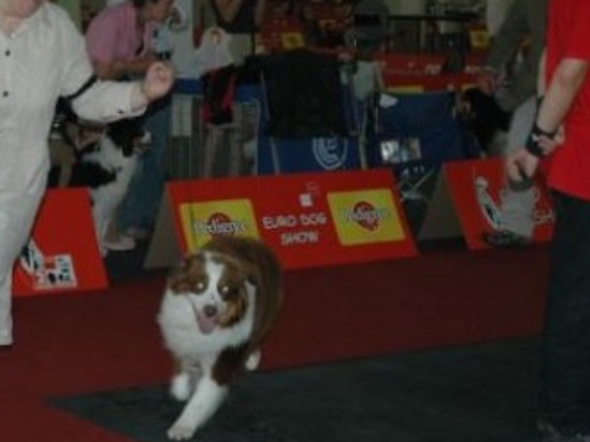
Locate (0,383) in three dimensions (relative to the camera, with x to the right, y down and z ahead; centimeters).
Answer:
(-109, 60, 587)

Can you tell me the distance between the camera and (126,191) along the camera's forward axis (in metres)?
8.50

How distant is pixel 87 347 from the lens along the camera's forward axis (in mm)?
6494

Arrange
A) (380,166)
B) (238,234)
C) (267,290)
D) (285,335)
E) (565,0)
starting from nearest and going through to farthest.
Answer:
(565,0)
(267,290)
(285,335)
(238,234)
(380,166)

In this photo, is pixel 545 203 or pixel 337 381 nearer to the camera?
pixel 337 381

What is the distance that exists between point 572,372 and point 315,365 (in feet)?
5.17

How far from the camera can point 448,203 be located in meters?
9.27

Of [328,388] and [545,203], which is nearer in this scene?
[328,388]

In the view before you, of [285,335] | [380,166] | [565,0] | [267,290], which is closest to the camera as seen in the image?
[565,0]

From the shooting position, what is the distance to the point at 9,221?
15.4 ft

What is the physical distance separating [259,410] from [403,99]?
495 centimetres

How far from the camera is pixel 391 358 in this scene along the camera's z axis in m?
6.41

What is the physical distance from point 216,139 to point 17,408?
4.30 metres

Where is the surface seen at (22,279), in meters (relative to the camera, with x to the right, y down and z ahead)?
(-1.28, 0.27, 7.44)

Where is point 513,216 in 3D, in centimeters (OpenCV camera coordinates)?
(124, -3, 913)

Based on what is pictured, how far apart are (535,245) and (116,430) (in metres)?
4.37

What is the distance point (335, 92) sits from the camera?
10.1 metres

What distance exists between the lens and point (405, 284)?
315 inches

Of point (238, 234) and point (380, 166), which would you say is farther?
point (380, 166)

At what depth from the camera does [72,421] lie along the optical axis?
5.38 m

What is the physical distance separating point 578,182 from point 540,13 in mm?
3693

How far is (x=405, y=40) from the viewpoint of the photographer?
21.3m

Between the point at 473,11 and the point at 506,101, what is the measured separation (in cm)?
1468
